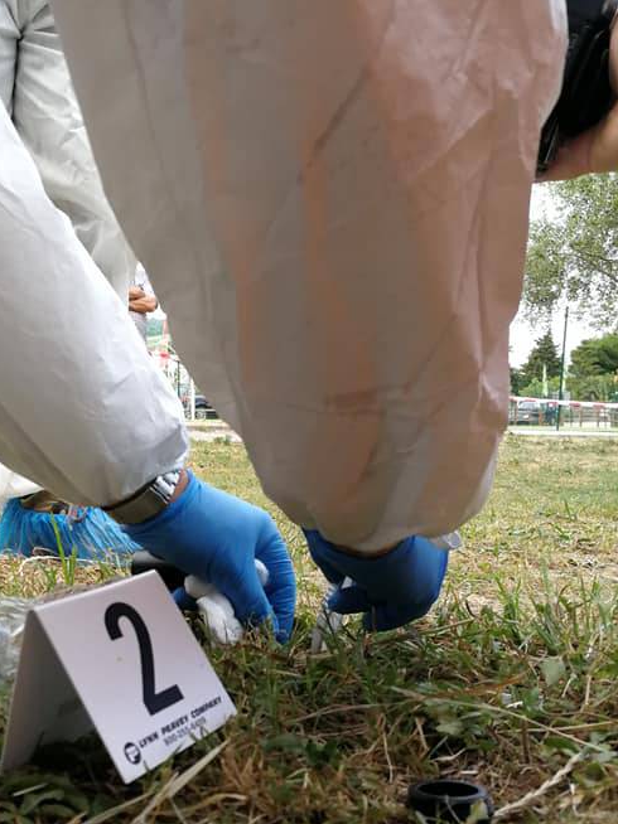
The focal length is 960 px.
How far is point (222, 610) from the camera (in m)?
1.092
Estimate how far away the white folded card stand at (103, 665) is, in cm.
71.0
